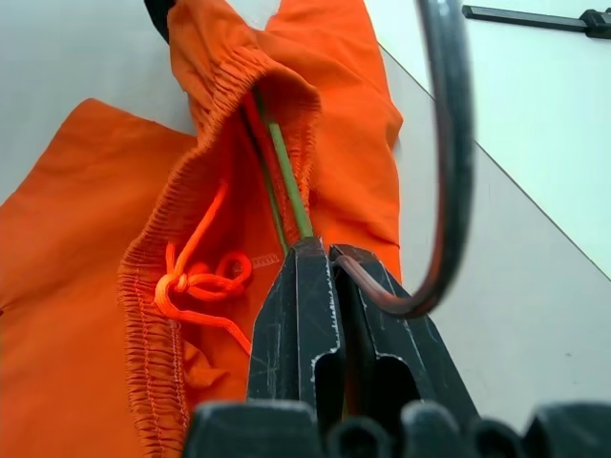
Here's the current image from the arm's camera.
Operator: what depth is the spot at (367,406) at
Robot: 6.3 cm.
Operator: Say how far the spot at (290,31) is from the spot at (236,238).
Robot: 22.3 cm.
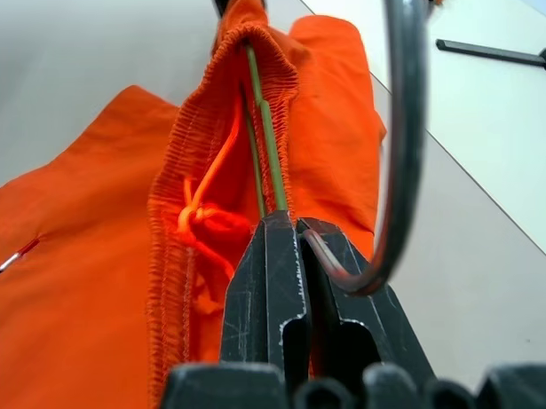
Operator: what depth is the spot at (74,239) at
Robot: 21.1 cm.
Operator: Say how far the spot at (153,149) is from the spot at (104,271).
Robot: 9.1 cm.
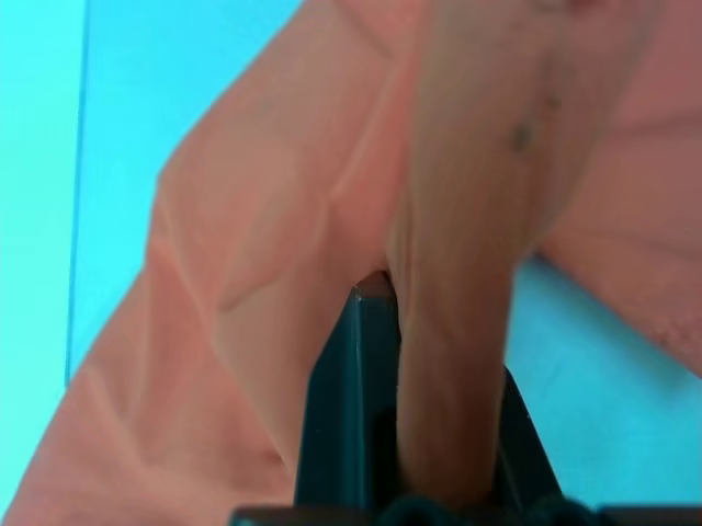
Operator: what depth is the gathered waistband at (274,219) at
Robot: 11.5 cm.
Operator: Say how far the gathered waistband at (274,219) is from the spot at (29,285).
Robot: 17.5 cm.
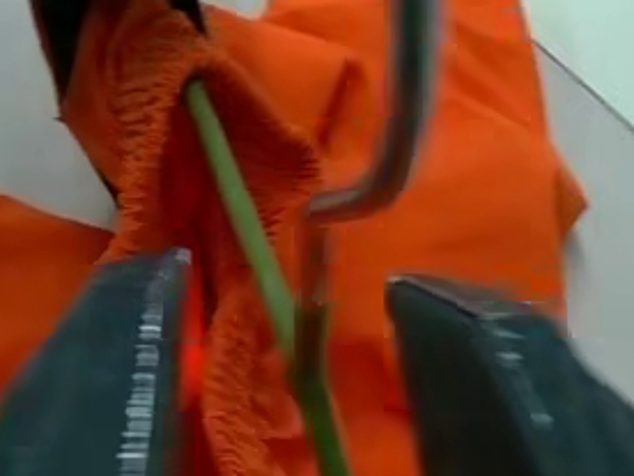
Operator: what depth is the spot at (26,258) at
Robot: 25.1 cm.
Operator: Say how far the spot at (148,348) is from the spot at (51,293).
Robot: 18.3 cm.
